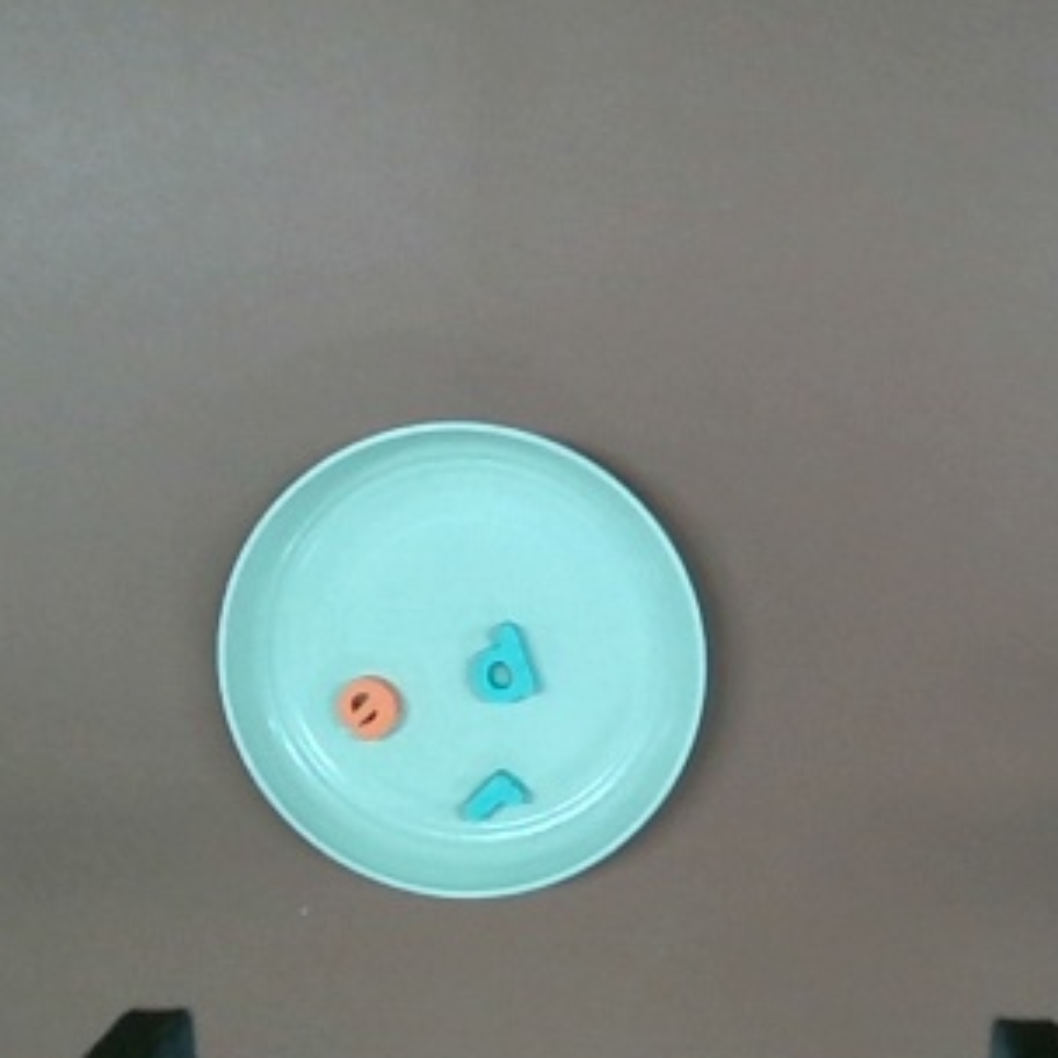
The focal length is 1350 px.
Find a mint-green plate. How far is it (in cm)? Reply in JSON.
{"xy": [426, 537], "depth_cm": 55.8}
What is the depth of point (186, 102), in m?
0.538
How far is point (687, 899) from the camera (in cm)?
58.7
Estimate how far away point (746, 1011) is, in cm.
59.4
